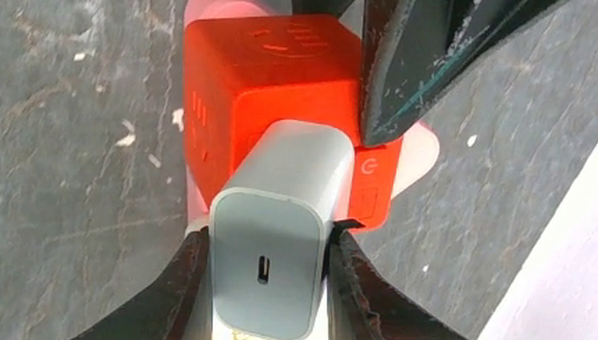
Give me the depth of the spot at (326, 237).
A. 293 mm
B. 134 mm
B. 134 mm
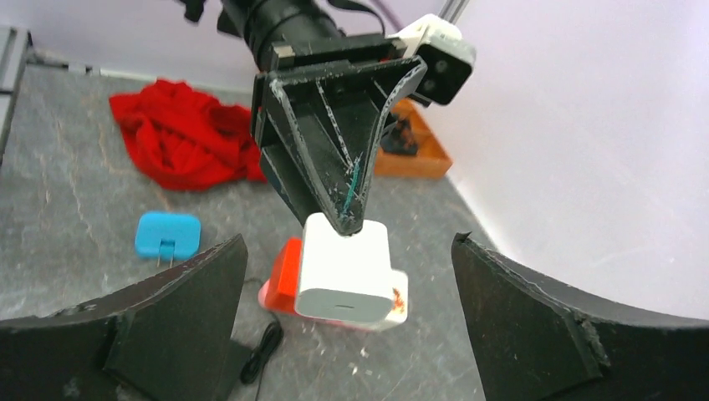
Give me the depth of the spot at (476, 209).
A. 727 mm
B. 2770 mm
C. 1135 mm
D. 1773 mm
A. 727 mm
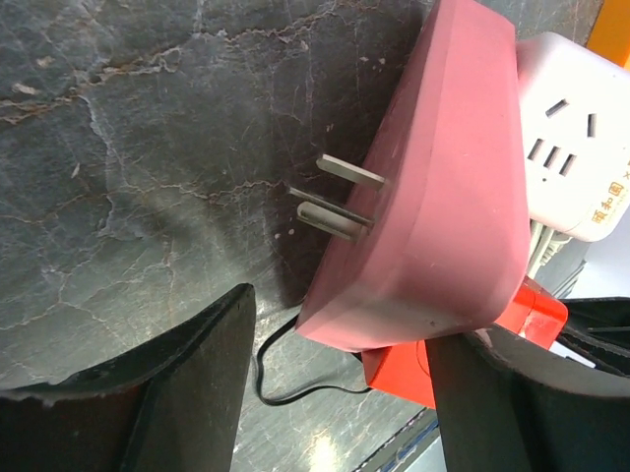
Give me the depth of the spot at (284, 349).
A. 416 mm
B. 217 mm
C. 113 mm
B. 217 mm
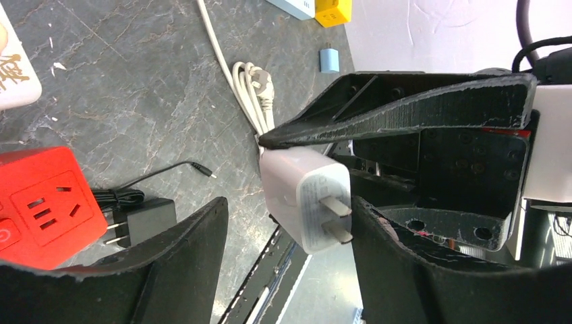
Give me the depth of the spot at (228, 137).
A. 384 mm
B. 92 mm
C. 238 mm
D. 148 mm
A. 384 mm
